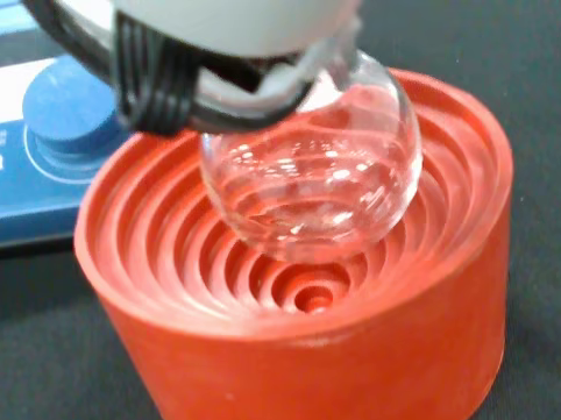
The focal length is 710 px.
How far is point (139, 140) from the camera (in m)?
0.173
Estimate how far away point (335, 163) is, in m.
0.144
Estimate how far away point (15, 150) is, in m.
0.218
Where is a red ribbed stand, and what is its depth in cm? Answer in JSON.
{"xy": [307, 349], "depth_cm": 12.4}
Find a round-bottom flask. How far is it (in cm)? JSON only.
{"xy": [312, 170], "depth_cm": 14.4}
